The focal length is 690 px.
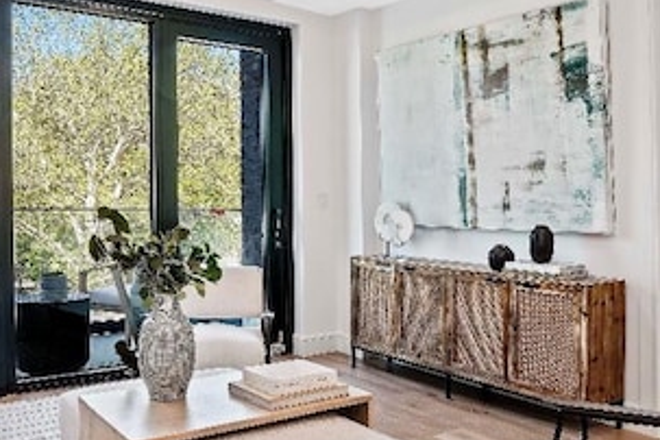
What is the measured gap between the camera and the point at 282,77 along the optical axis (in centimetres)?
513

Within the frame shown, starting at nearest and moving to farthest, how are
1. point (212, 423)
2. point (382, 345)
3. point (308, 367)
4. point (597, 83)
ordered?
point (212, 423) → point (308, 367) → point (597, 83) → point (382, 345)

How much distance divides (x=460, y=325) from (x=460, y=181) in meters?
0.95

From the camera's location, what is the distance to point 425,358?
424 centimetres

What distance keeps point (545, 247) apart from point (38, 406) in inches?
114

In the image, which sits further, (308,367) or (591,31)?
(591,31)

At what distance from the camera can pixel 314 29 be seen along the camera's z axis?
5159 mm

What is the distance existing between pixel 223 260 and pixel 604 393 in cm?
259

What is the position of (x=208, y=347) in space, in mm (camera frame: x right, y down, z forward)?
(-630, 645, 3483)

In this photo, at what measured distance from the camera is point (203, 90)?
4754mm

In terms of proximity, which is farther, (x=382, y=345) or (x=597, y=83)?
(x=382, y=345)

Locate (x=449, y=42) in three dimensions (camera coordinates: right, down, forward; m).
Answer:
(0.76, -1.15, 4.48)

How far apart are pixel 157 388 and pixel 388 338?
236cm

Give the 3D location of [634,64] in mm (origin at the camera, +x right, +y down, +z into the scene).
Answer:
(1536, -797, 3608)

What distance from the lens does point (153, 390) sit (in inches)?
93.1

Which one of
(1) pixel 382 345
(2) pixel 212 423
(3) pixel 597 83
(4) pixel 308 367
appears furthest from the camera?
(1) pixel 382 345

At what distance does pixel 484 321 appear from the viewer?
3.90 meters

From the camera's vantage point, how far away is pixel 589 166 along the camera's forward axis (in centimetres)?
378

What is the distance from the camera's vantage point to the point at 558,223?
3928 mm

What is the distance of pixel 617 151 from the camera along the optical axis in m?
3.70

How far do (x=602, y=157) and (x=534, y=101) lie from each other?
1.72ft

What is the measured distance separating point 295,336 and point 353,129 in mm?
1610

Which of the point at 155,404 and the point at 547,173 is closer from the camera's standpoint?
the point at 155,404
